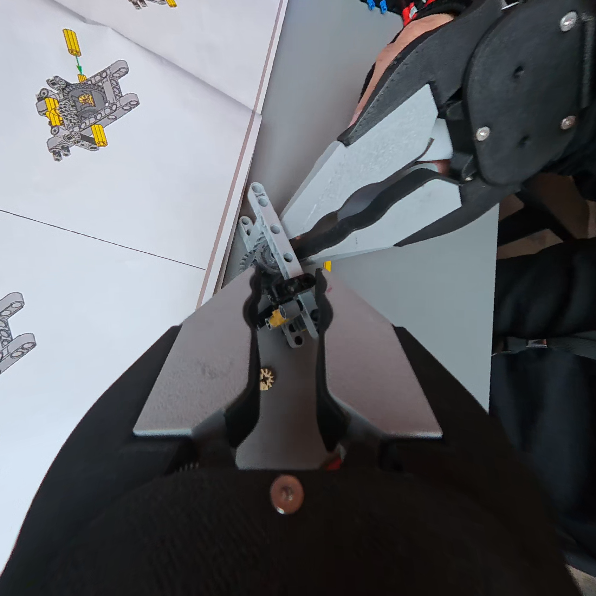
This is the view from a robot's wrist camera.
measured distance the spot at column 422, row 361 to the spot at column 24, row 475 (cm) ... 16.3
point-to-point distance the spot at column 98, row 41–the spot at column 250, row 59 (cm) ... 9.6
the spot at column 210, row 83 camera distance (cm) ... 18.4
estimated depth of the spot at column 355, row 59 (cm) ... 25.9
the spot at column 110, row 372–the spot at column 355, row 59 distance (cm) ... 31.6
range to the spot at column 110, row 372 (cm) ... 13.3
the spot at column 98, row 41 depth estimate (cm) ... 14.7
